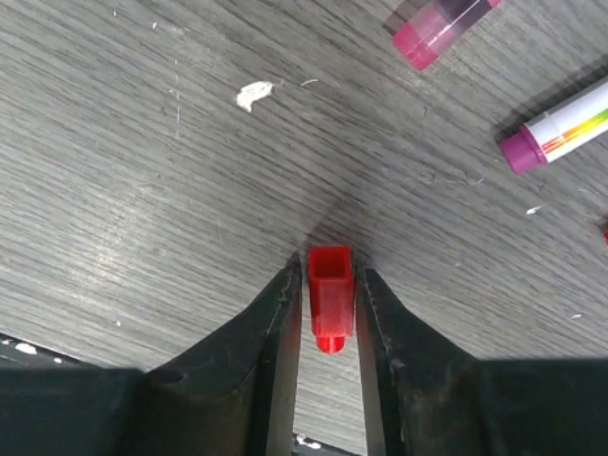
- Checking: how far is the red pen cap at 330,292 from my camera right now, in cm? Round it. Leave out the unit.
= 14
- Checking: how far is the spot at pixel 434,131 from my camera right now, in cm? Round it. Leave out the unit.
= 12
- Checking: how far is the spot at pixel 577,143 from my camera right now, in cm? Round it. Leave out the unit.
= 11
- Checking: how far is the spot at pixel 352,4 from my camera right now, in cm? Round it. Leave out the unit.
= 10
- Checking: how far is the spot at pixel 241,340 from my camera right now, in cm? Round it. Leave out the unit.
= 9
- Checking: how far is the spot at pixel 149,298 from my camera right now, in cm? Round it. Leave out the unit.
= 16
